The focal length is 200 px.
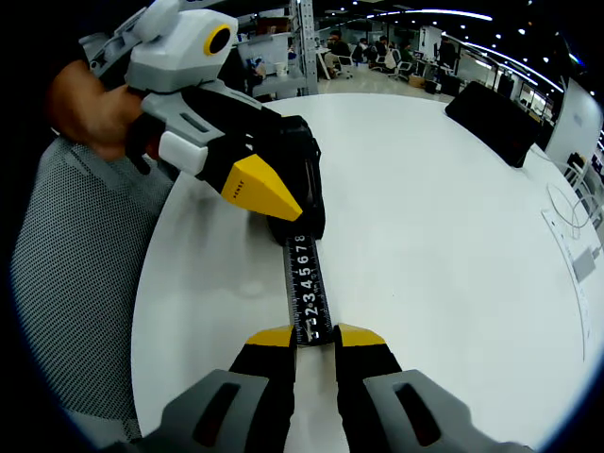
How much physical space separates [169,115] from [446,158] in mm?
318

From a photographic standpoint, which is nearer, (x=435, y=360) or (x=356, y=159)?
(x=435, y=360)

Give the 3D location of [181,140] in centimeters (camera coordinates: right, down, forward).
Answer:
(-7.2, -5.2, 8.8)

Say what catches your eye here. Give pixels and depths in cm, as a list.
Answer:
- numbered blade (304, 277): 13.2 cm
- case (300, 193): 13.0 cm

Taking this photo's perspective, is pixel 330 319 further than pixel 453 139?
No

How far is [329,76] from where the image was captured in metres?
3.105

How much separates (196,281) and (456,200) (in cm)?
27.1

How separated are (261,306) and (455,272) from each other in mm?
156

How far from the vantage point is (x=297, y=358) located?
11.1 cm

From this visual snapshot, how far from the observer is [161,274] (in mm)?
154

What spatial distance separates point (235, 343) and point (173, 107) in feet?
0.550

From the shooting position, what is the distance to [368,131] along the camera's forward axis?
0.270 m

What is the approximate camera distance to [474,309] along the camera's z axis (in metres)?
0.111

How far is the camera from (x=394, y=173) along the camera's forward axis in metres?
0.207

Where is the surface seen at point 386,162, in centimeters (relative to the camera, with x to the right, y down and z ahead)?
(9.2, -8.3, 22.0)

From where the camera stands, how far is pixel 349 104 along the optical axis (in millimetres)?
350

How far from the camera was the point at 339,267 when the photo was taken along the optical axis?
147 mm

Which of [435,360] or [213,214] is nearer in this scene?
[435,360]
